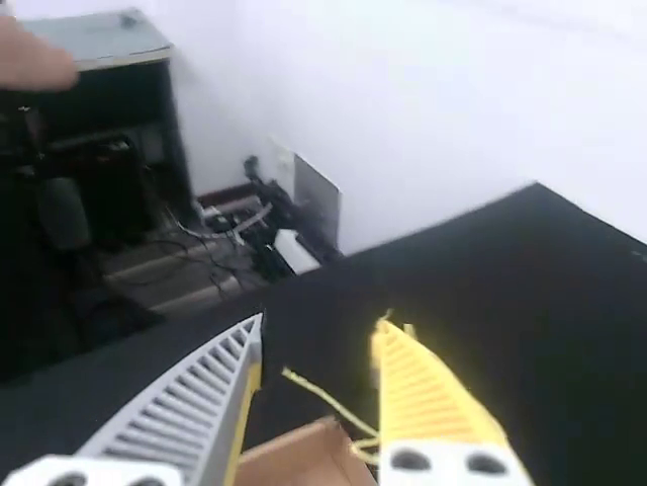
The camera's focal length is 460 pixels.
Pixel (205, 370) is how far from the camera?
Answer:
0.102 meters
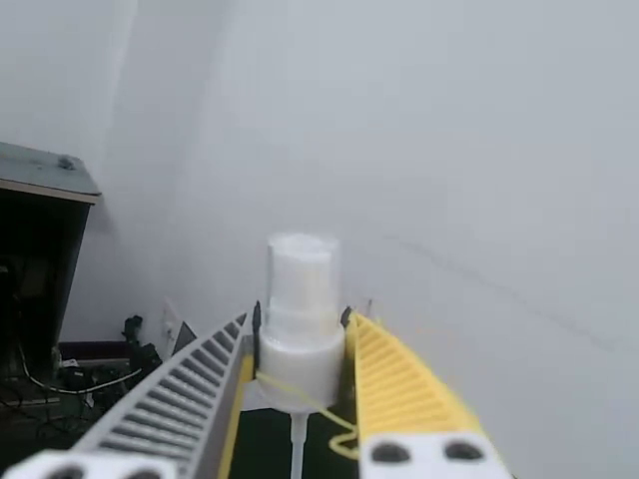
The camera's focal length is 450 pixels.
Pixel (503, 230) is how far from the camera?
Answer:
0.623 meters
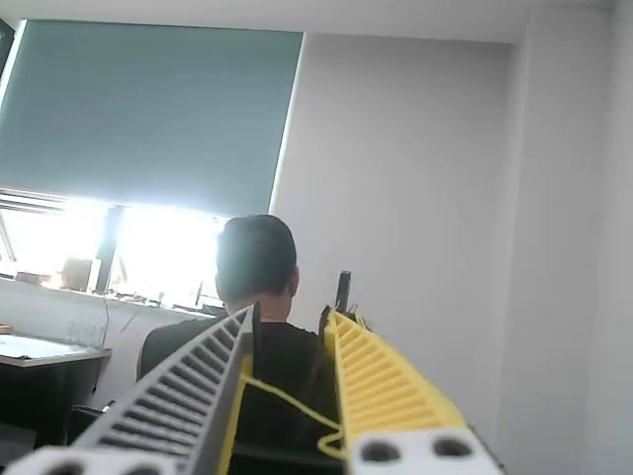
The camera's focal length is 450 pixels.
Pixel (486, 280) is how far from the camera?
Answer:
1.721 meters
